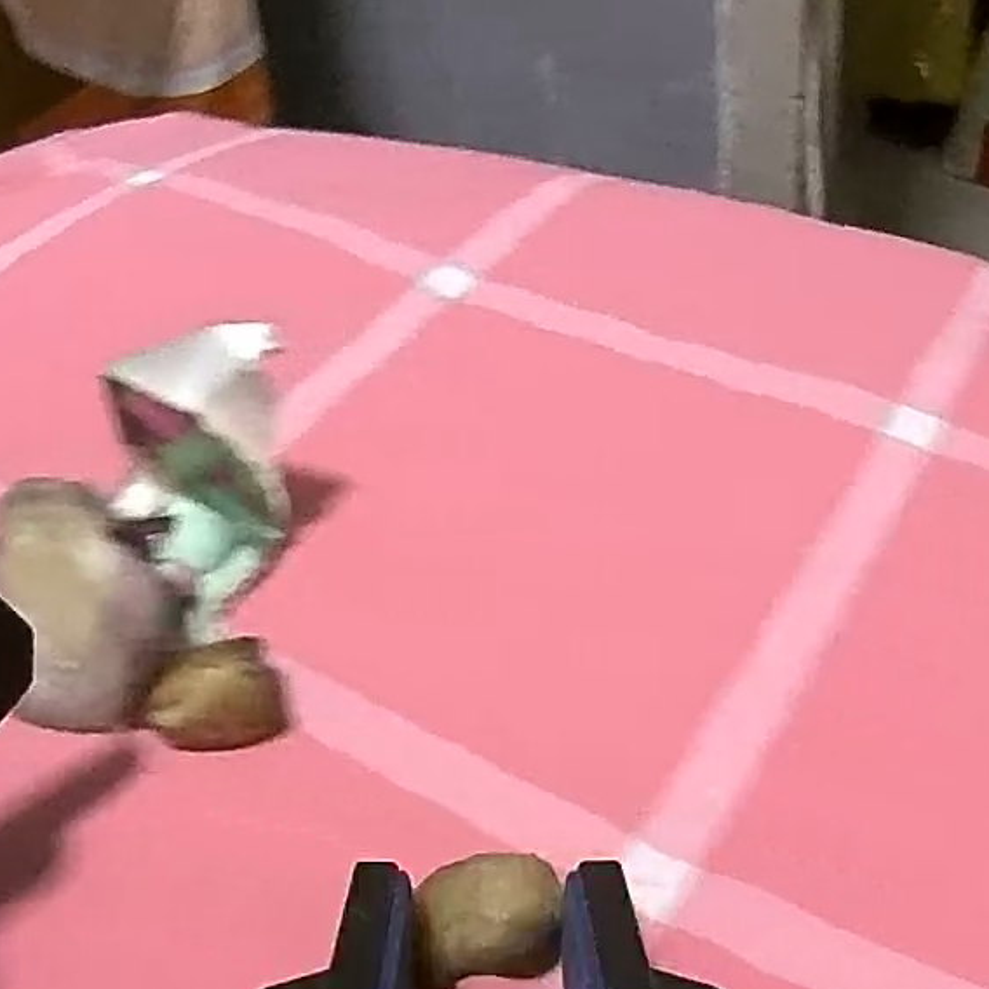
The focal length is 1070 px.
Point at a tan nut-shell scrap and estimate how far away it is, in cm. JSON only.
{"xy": [484, 914], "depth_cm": 12.0}
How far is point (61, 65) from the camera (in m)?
0.386
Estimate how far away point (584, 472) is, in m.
0.186
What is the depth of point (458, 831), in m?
0.140
